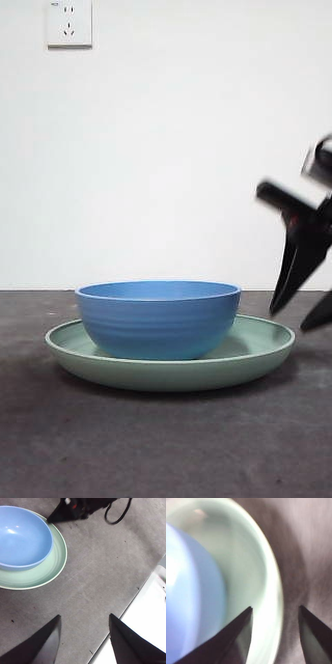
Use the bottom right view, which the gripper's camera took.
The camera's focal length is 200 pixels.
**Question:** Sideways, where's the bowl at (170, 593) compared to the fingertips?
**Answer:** 102 mm to the left

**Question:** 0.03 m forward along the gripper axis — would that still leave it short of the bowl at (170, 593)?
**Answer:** yes

